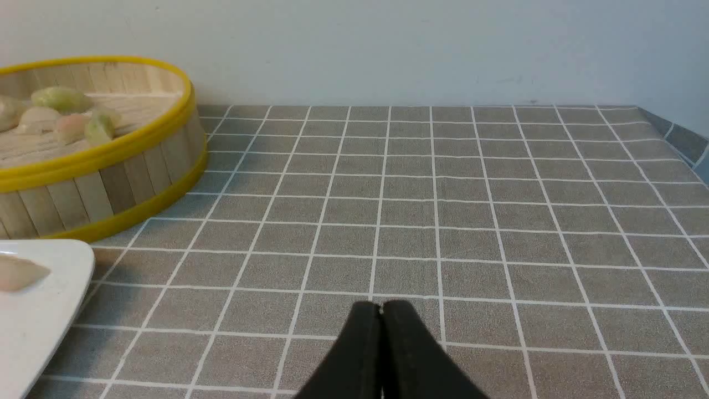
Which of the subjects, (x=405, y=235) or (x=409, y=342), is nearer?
(x=409, y=342)

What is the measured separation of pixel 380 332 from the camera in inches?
3.87

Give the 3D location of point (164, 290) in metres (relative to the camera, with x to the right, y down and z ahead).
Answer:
(-0.139, 0.057, 0.350)

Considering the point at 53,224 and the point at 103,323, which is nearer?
the point at 103,323

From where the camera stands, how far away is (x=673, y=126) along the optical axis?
597 millimetres

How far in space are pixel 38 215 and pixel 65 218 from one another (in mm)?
17

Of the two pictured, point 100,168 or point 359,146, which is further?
point 359,146

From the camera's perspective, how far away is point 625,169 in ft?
1.552

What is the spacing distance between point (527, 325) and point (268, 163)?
0.292 metres

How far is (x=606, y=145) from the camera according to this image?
514mm

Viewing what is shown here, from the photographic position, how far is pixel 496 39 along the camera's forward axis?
1.829 ft

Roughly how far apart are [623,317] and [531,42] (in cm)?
34.6

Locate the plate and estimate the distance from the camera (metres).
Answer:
(50, 311), 0.317 metres

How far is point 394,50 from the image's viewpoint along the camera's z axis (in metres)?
0.571

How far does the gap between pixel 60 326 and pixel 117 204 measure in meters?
0.129

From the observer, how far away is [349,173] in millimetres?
478

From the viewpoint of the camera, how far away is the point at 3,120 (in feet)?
1.617

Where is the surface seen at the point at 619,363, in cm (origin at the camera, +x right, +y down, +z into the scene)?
(14.7, 9.0, 29.2)
